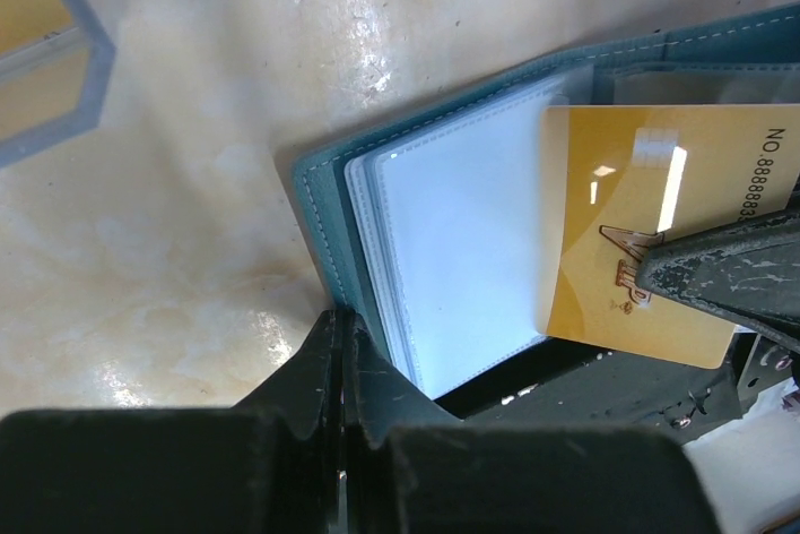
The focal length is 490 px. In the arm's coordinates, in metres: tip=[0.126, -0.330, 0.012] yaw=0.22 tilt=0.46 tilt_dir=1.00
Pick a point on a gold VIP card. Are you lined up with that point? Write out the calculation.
Gold VIP card: at (679, 169)
Spot straight below the gripper: (337, 321)
Error right in the picture ≈ 0.076 m
Error up in the picture ≈ 0.053 m
Picture right, in the arm's axes = (cos(yaw), sin(yaw)) = (cos(0.22), sin(0.22)) = (0.976, 0.218)
Picture up, in the arm's axes = (-sin(yaw), cos(yaw)) = (-0.218, 0.976)
Move = error right * picture right + error up * picture up = 0.076 * (0.976, 0.218) + 0.053 * (-0.218, 0.976) = (0.063, 0.068) m
Target = tip + move = (0.126, -0.330) + (0.063, 0.068) = (0.189, -0.262) m
Length of the move = sqrt(0.063^2 + 0.068^2) = 0.093 m
Lined up (within 0.02 m)? 0.093 >= 0.02, so no
